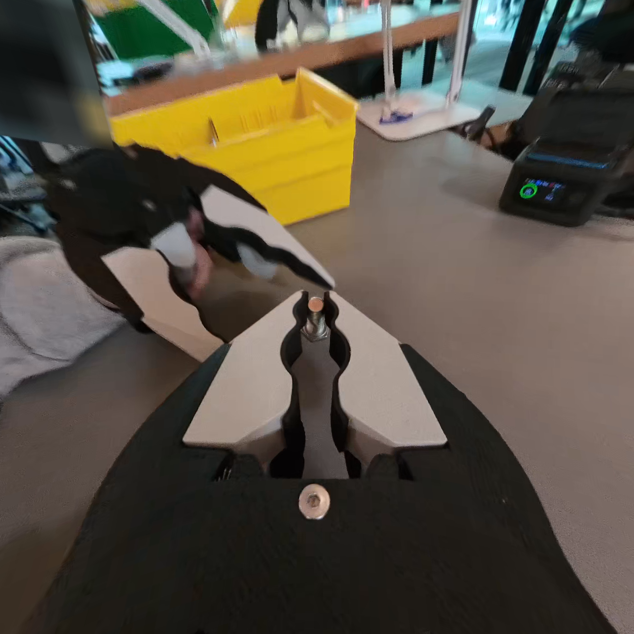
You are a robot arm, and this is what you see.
Estimate how far from the lens the surface at (540, 422) is. Use centimeters. Answer: 15.7 cm from the camera.
Is the distance from the camera to the surface at (453, 325) greater than the distance to the surface at (246, 419)? Yes or no? Answer: Yes.
Along the viewing direction, how far away is the surface at (70, 262) (centimeters)? Answer: The surface at (70, 262) sits about 13.6 cm away.
Tell me the distance from the viewpoint to the surface at (419, 289). Use centimeters. Answer: Somewhere near 23.4 cm.
Say the depth of the surface at (134, 232). Use centimeters. Answer: Maybe 15.2 cm.
is the surface at (404, 162) further away than 70 cm from cam
Yes or no? Answer: No.
Using depth, how far is the surface at (453, 325) from the surface at (419, 289) (centimeters)? Answer: ~4.4 cm
Please estimate how far the surface at (134, 232) lies from the surface at (70, 262). Use centimeters. Answer: 3.4 cm or so.
